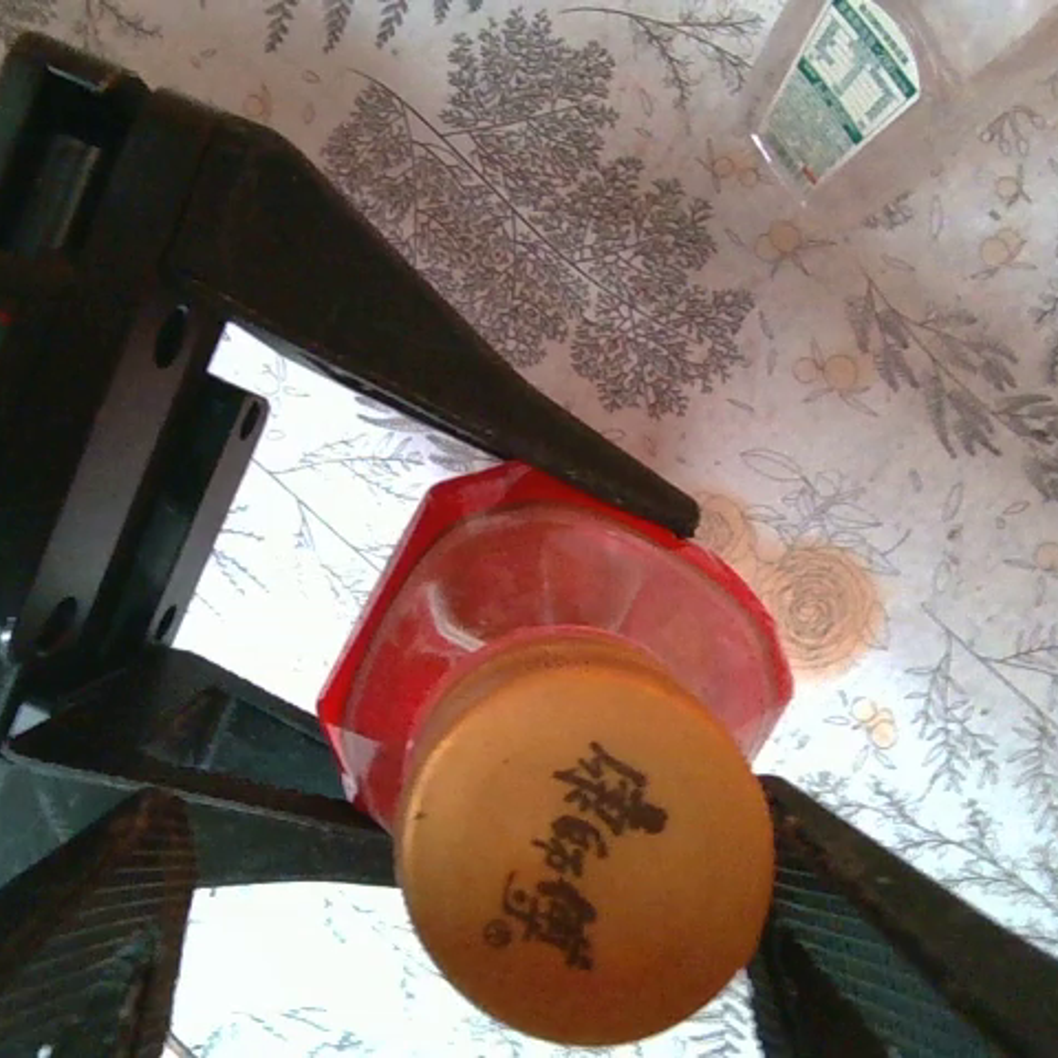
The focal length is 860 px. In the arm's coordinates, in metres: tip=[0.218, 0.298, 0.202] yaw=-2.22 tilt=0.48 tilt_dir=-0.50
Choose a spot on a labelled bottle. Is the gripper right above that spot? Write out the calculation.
Labelled bottle: at (847, 78)
Where the gripper would land: (459, 824)
Gap right in the image ≈ 0.090 m
Gap up in the image ≈ 0.144 m
Image right, in the arm's axes = (cos(yaw), sin(yaw)) = (cos(-2.22), sin(-2.22)) = (-0.605, -0.797)
Image up, in the arm's axes = (-sin(yaw), cos(yaw)) = (0.797, -0.605)
Move = gap right × image right + gap up × image up = 0.090 × (-0.605, -0.797) + 0.144 × (0.797, -0.605) = (0.060, -0.159) m
Target = tip + move = (0.218, 0.298) + (0.060, -0.159) = (0.278, 0.139) m
Distance to move = √(0.060² + (-0.159)²) = 0.170 m
Lined up (within 0.02 m)? 0.170 ≥ 0.02, so no
